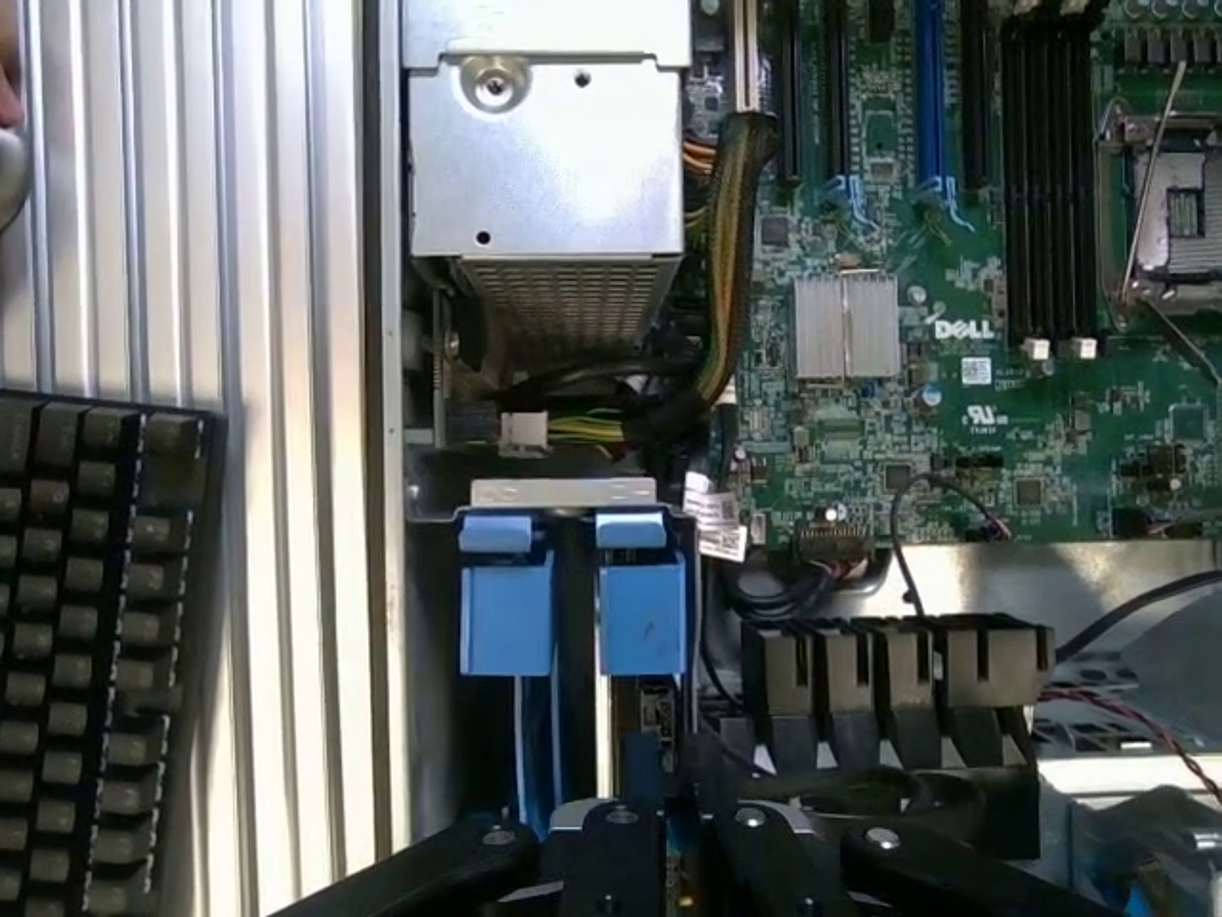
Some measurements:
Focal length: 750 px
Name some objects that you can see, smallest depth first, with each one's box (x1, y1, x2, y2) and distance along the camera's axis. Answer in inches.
- silver heat sink: [403, 0, 691, 371], 6.7 in
- black cable bundle: [624, 113, 779, 445], 9.4 in
- black cable bundle: [495, 355, 693, 411], 9.5 in
- black cable bundle: [1056, 569, 1222, 665], 11.3 in
- black keyboard: [0, 390, 223, 917], 11.7 in
- black cable bundle: [718, 564, 836, 621], 12.0 in
- black memory slot: [821, 0, 852, 180], 12.1 in
- silver heat sink: [792, 271, 901, 380], 12.2 in
- black memory slot: [775, 0, 810, 185], 12.3 in
- black memory slot: [960, 0, 993, 191], 12.4 in
- black memory slot: [1067, 25, 1100, 336], 12.4 in
- black memory slot: [1044, 25, 1077, 342], 12.5 in
- black memory slot: [1001, 23, 1031, 342], 12.5 in
- black memory slot: [1025, 27, 1056, 336], 12.5 in
- black memory slot: [1056, 27, 1083, 340], 12.6 in
- cpu socket: [1098, 107, 1222, 315], 12.7 in
- green motherboard: [733, 0, 1222, 544], 12.7 in

